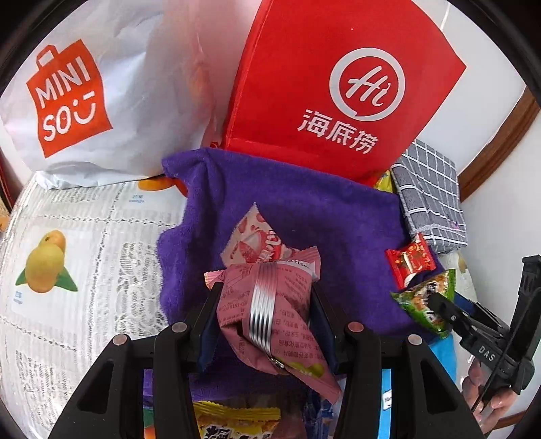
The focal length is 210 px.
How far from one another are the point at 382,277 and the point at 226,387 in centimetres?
21.0

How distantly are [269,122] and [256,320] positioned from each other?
176 millimetres

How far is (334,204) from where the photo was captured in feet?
0.823

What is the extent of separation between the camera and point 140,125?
12.7 cm

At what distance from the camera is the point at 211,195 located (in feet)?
0.607

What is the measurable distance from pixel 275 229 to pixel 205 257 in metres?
0.079

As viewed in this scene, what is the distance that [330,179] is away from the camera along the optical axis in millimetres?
235

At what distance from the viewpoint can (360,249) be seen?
23.3cm

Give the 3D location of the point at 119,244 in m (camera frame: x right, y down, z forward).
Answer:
(-0.129, 0.009, 0.148)

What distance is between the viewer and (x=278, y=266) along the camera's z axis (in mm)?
101

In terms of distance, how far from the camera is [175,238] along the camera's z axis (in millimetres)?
137

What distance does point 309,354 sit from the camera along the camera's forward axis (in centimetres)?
7.2

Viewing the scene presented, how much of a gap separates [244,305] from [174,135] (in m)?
0.164

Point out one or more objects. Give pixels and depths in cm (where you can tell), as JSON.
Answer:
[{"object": "pink-and-white strawberry snack", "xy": [254, 243], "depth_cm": 16.4}, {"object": "dusty-pink snack packet", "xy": [271, 314], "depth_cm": 8.0}, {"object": "fruit-print lace tablecloth", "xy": [85, 253]}, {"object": "red bag", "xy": [338, 84], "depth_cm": 14.4}, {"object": "white MINISO bag", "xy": [78, 101]}, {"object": "purple towel", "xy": [304, 209], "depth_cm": 23.2}]

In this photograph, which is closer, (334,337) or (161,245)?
(334,337)

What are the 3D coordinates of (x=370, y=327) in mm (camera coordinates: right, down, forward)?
(107, 96, 182)

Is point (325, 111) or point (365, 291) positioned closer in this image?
point (325, 111)

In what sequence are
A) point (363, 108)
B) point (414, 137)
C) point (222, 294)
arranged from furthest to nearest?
1. point (414, 137)
2. point (363, 108)
3. point (222, 294)
